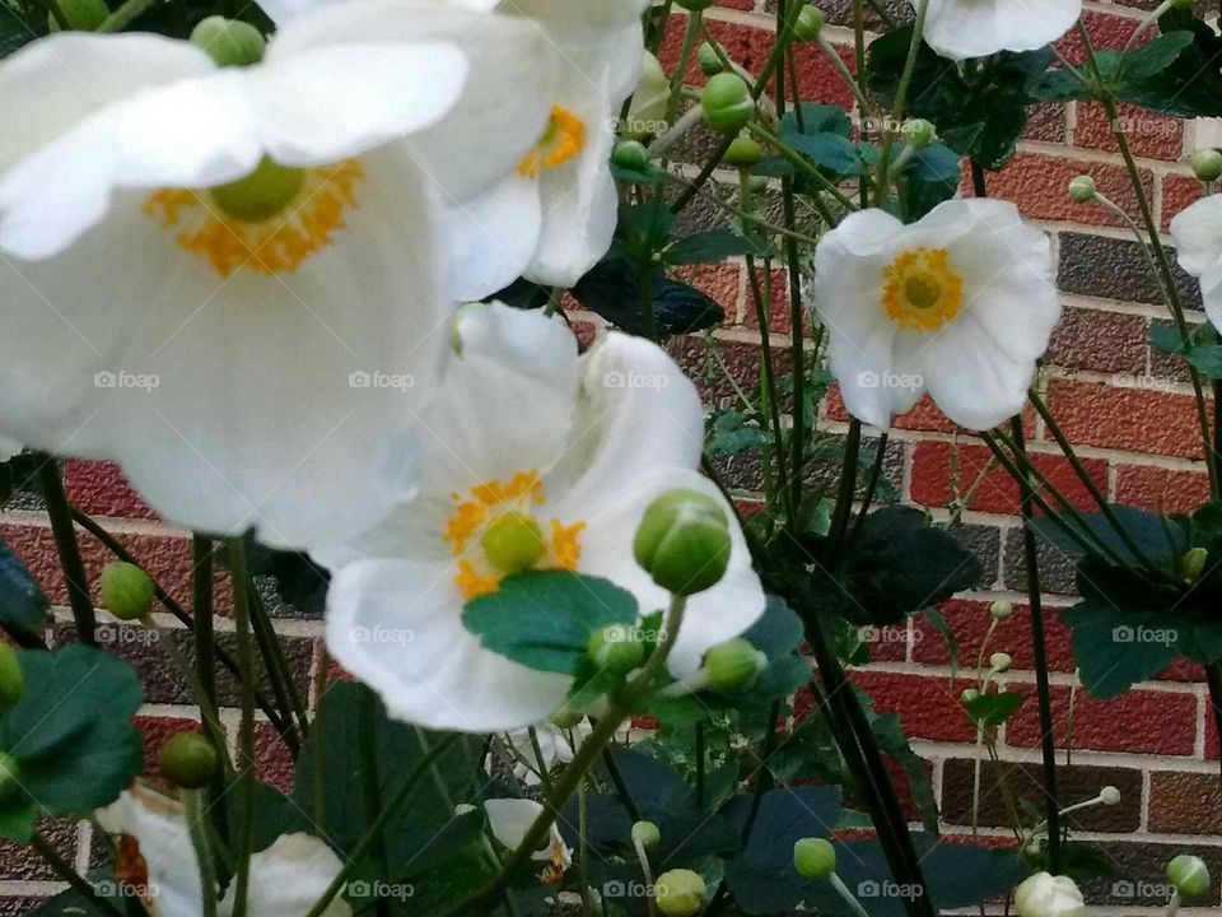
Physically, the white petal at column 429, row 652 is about 4 cm in length.
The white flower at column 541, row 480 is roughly 7 cm across.
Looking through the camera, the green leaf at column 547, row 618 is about 26 cm away.
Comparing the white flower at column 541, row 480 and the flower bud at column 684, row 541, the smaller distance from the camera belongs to the flower bud.
